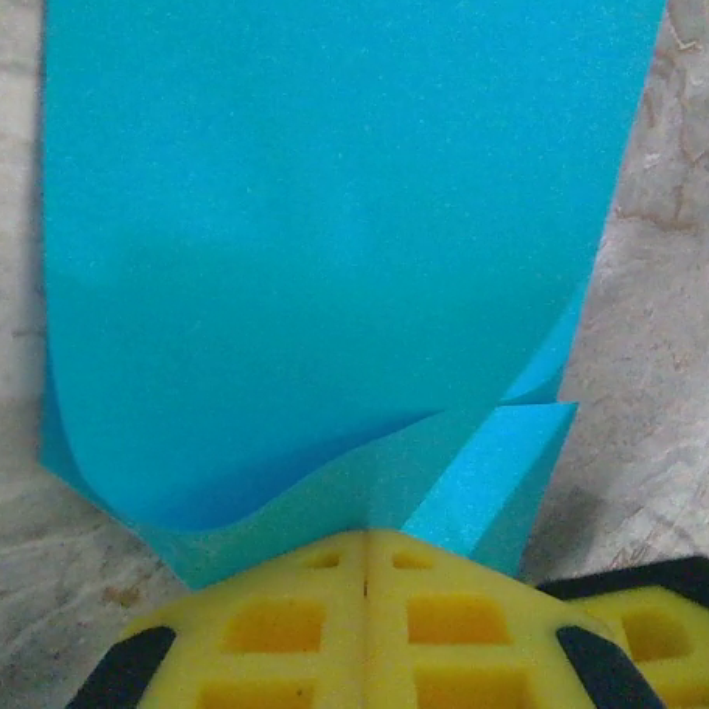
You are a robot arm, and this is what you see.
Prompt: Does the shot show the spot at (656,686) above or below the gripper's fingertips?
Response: Below

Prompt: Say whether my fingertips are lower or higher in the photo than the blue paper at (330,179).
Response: Lower

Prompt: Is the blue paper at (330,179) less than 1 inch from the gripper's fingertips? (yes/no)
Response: No

